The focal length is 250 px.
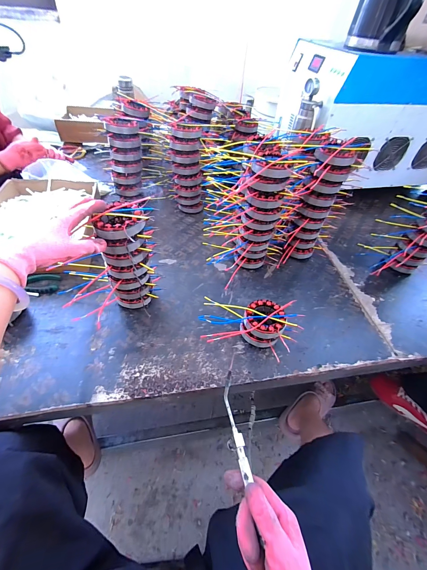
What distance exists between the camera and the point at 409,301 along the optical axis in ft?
2.152

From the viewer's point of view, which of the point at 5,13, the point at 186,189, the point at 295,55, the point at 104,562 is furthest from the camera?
the point at 5,13

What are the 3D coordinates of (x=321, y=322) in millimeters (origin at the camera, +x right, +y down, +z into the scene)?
(249, 87, 586)

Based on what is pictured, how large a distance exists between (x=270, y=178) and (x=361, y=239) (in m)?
0.490

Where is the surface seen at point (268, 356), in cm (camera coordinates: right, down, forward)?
(11.6, 15.0, 53.0)

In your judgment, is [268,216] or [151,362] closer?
[151,362]

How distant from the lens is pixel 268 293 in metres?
0.645

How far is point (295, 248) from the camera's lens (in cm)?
70.9

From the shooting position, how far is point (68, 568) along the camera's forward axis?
357mm

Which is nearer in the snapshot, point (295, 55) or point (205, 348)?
point (205, 348)

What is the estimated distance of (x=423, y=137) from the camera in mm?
849

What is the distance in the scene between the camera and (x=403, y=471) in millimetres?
845

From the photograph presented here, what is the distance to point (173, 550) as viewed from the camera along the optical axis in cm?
71.6

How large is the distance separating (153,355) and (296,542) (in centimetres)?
34.7

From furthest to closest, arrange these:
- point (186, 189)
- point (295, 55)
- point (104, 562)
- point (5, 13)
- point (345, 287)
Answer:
point (5, 13) → point (295, 55) → point (186, 189) → point (345, 287) → point (104, 562)

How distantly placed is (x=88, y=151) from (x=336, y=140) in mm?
961

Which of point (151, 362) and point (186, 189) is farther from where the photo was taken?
point (186, 189)

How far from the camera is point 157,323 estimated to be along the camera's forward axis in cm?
56.1

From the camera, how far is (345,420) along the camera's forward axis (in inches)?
37.11

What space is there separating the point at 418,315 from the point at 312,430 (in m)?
0.401

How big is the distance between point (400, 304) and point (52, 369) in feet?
2.653

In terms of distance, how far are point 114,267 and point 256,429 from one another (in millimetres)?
771

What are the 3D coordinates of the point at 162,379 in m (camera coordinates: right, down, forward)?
(-0.096, 0.179, 0.481)
